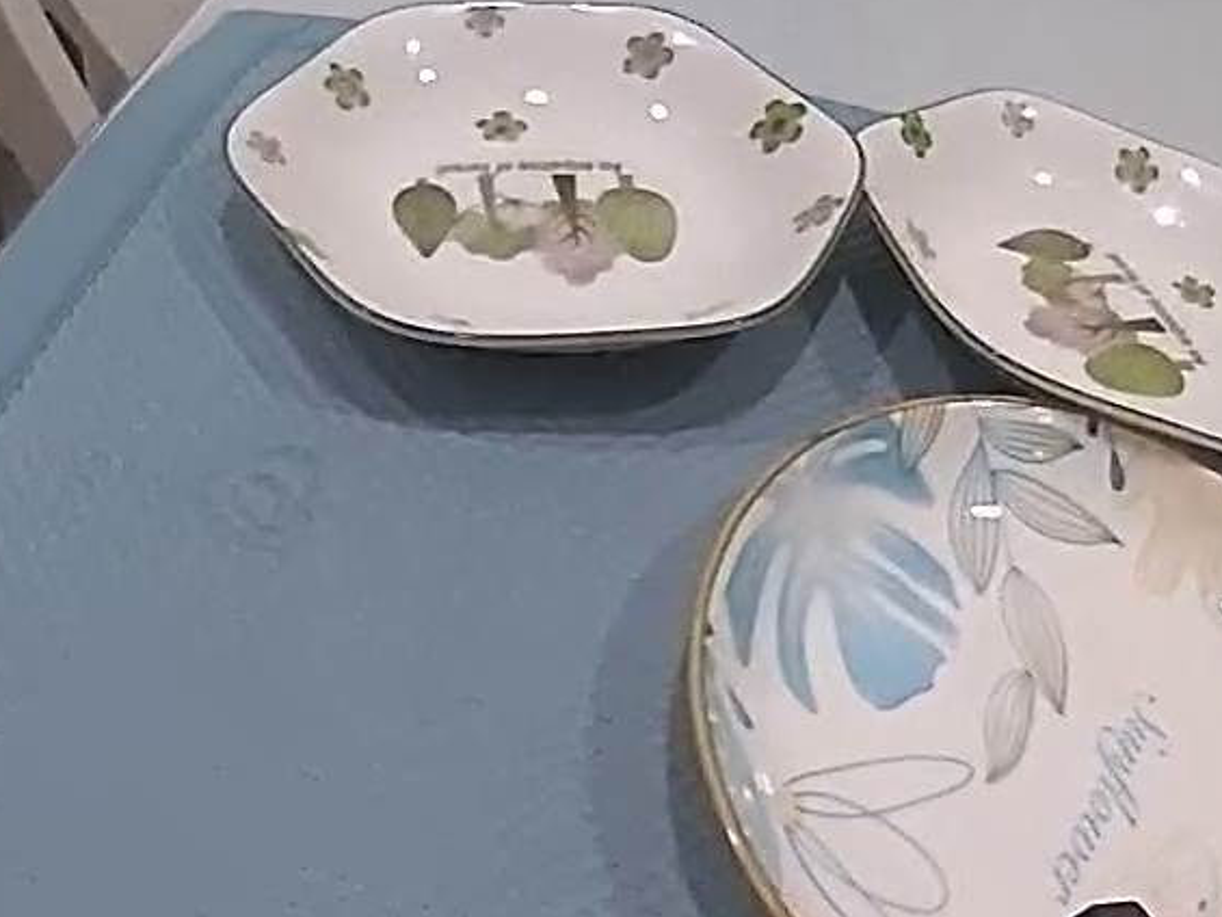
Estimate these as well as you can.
> is the six-sided flowered plate at (546, 176) too wide for a gripper opening of 0.1 metres?
[A] Yes [B] No
A
> Should the large round plate at (1060, 732) go left or right if it is to be horizontally centred in this photo?
[A] left [B] right
A
> Is the six-sided flowered plate at (546, 176) sitting left or right of the large round plate at (1060, 732) in the photo?
[A] right [B] left
B
> In image coordinates, must the six-sided flowered plate at (546, 176) move up or down to reach the large round plate at (1060, 732)?
[A] up [B] down
B
